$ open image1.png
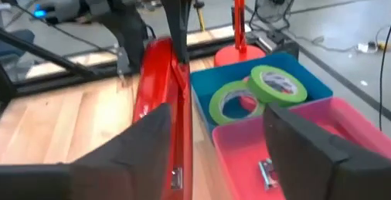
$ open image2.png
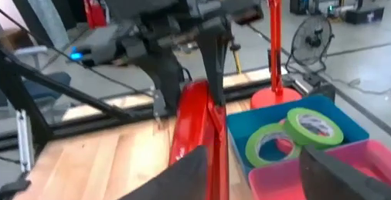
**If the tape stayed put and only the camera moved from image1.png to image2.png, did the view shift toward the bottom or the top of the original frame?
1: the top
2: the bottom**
1: the top

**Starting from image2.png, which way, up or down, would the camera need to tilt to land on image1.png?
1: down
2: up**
1: down

